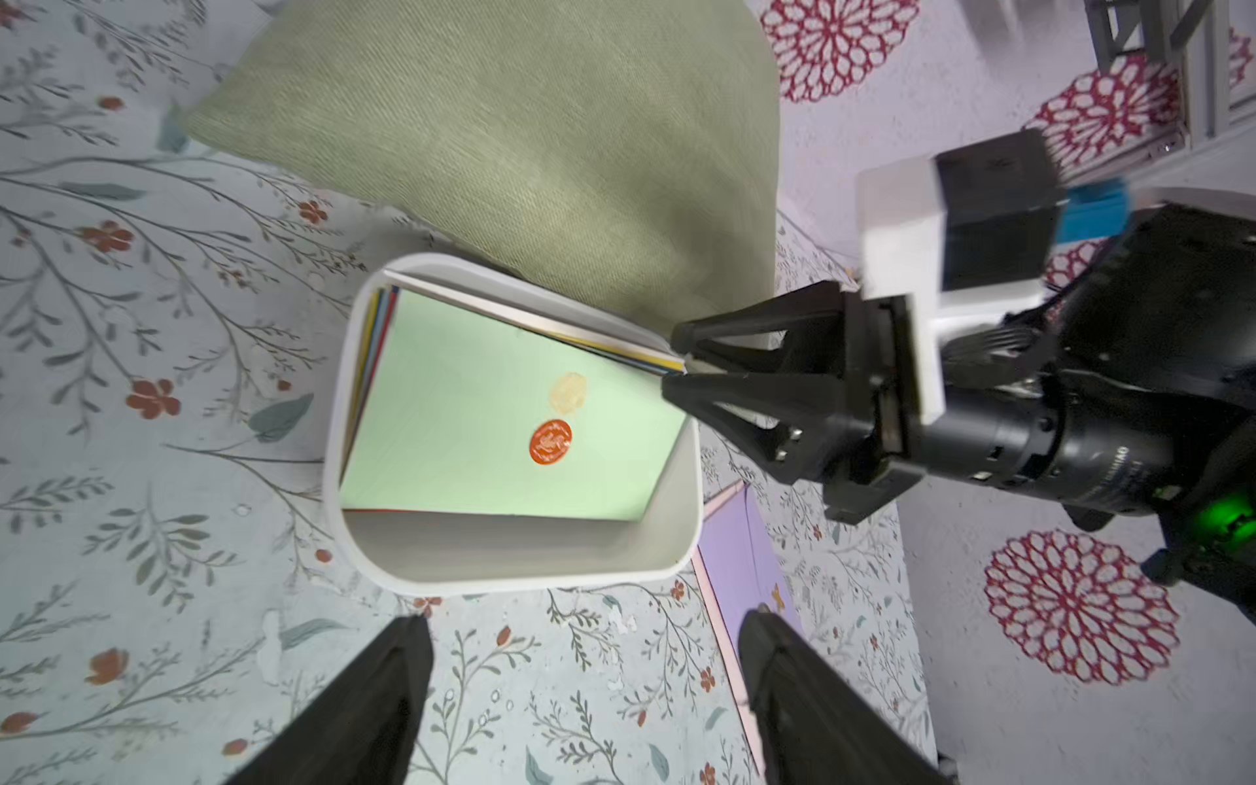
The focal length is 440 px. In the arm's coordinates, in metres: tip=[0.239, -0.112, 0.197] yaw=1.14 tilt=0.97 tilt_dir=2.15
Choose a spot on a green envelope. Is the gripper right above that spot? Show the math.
Green envelope: at (462, 436)
Spot straight below the gripper: (382, 578)
Gap right in the image ≈ 0.017 m
Gap up in the image ≈ 0.066 m
Image right, in the arm's axes = (cos(yaw), sin(yaw)) = (cos(1.14), sin(1.14)) = (0.418, 0.909)
Image up, in the arm's axes = (-sin(yaw), cos(yaw)) = (-0.909, 0.418)
Move = gap right × image right + gap up × image up = 0.017 × (0.418, 0.909) + 0.066 × (-0.909, 0.418) = (-0.053, 0.043) m
Target = tip + move = (0.239, -0.112) + (-0.053, 0.043) = (0.186, -0.069) m
Distance to move = √((-0.053)² + 0.043²) = 0.068 m
Lined up (within 0.02 m)? 0.068 ≥ 0.02, so no
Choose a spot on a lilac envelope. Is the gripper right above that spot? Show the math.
Lilac envelope: at (741, 543)
Spot straight below the gripper: (382, 578)
Gap right in the image ≈ 0.327 m
Gap up in the image ≈ 0.013 m
Image right, in the arm's axes = (cos(yaw), sin(yaw)) = (cos(1.14), sin(1.14)) = (0.418, 0.909)
Image up, in the arm's axes = (-sin(yaw), cos(yaw)) = (-0.909, 0.418)
Move = gap right × image right + gap up × image up = 0.327 × (0.418, 0.909) + 0.013 × (-0.909, 0.418) = (0.125, 0.303) m
Target = tip + move = (0.239, -0.112) + (0.125, 0.303) = (0.364, 0.191) m
Distance to move = √(0.125² + 0.303²) = 0.328 m
Lined up (within 0.02 m)? 0.328 ≥ 0.02, so no
